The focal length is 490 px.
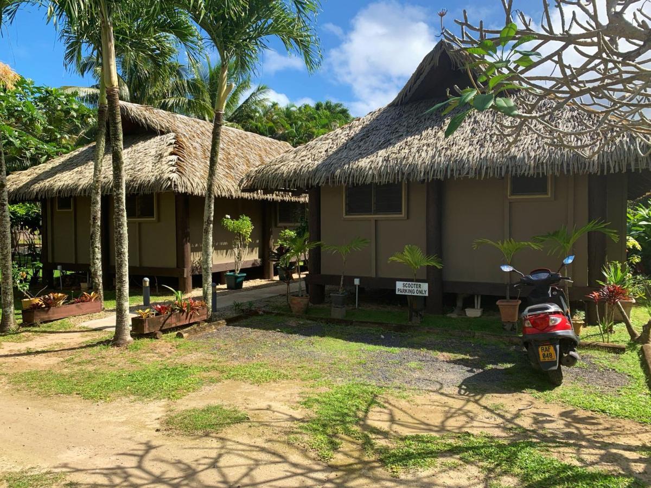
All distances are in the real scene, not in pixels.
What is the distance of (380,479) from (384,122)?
24.3ft

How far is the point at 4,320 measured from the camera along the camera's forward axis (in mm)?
7266

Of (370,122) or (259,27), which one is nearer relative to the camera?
(259,27)

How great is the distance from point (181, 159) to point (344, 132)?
13.1 feet

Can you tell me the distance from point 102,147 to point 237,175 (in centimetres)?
357

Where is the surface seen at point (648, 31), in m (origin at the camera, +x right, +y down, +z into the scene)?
(1.97, -1.30, 2.97)

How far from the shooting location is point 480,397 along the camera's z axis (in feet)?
14.7

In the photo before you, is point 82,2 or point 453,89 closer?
point 82,2

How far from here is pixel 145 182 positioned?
10.5 metres

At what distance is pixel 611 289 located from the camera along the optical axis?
19.8 feet

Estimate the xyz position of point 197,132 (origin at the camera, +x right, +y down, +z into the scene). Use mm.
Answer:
(-3561, -3123, 13594)

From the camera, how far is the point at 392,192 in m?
8.73

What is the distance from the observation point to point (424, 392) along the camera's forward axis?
463 centimetres

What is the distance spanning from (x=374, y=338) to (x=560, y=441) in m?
3.54

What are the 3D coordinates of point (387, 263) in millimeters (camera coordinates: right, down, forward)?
(1115, 346, 8750)

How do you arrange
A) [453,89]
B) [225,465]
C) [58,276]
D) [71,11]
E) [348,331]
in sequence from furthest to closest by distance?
[58,276]
[453,89]
[348,331]
[71,11]
[225,465]

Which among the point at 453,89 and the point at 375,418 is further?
the point at 453,89

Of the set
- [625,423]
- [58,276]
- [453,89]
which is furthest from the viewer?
[58,276]

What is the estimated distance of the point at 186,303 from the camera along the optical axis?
756 cm

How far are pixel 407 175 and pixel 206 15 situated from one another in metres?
3.86

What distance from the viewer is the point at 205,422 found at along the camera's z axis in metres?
3.88

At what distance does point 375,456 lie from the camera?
330 centimetres

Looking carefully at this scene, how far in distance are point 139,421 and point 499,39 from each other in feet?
12.7
